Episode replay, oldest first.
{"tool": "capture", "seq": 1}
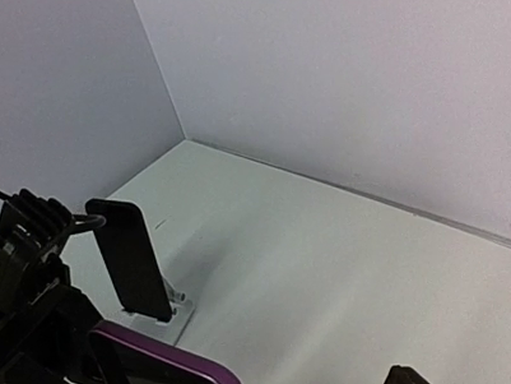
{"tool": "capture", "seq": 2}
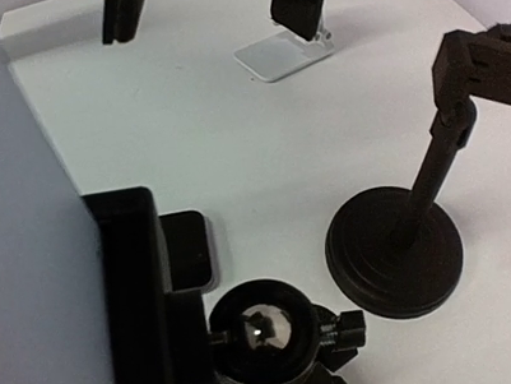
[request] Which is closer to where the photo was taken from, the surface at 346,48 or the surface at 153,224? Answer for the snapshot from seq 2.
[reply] The surface at 153,224.
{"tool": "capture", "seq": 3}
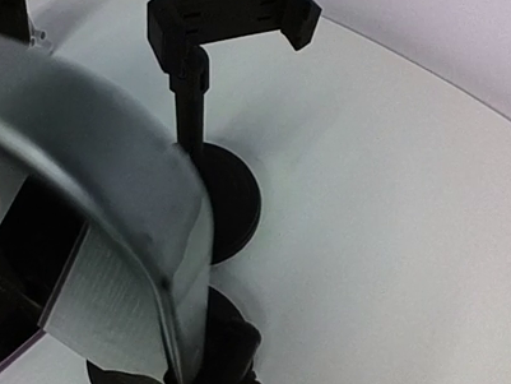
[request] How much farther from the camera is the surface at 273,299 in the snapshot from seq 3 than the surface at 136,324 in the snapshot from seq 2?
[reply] 23.1 cm.
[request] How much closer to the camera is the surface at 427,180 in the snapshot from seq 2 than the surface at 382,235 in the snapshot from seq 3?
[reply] 9.8 cm.
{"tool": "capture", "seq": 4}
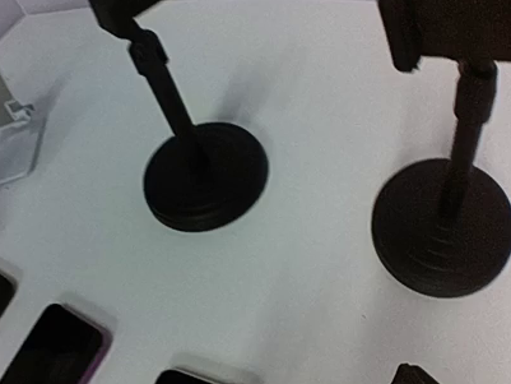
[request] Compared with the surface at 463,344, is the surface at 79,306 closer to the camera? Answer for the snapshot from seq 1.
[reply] Yes.
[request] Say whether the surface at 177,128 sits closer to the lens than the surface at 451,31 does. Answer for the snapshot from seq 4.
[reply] No.
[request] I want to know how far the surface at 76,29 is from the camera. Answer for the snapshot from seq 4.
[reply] 64.6 cm.
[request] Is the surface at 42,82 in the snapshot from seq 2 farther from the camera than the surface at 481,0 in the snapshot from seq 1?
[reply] Yes.
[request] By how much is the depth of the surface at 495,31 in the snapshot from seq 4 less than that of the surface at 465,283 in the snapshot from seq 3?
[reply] 19.7 cm.
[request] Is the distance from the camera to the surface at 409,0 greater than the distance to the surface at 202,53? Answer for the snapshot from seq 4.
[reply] No.
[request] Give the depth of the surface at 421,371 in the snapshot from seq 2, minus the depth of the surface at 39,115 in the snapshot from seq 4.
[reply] -22.8 cm.
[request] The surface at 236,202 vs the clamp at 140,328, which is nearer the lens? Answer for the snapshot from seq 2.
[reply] The clamp at 140,328.
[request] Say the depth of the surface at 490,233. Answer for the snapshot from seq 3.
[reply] 37.3 cm.
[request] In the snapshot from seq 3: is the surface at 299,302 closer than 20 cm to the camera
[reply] No.
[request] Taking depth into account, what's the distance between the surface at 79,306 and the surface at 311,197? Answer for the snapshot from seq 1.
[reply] 45.1 cm.
